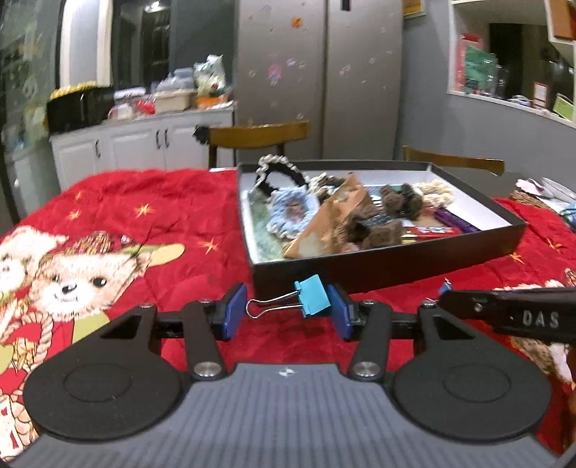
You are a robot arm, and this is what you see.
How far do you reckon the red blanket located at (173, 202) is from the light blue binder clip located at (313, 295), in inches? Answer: The distance is about 10.4 inches.
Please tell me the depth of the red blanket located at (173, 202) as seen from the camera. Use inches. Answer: I'd say 13.2 inches.
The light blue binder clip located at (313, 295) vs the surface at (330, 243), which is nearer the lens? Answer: The light blue binder clip located at (313, 295), it seems.
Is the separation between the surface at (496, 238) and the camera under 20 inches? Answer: Yes.
